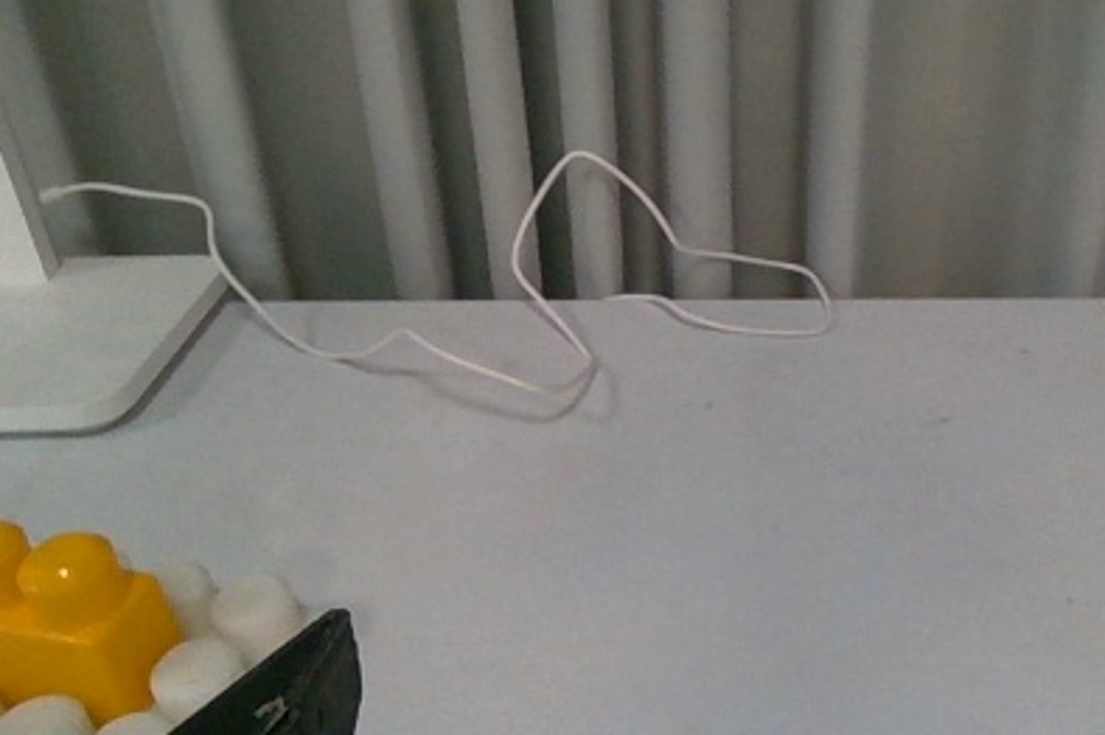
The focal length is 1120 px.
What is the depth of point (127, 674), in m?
0.32
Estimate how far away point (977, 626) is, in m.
0.39
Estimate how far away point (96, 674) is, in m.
0.31
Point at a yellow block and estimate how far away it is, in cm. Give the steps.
Pixel: (23, 621)
Endpoints: (34, 694), (68, 535)
Apparent size = sqrt((68 - 34)**2 + (694 - 535)**2) = 163 px
Physical size ~ 4.7 cm
Depth = focal length * physical size / apparent size = 1120 * 4.7 / 163 = 32.3 cm
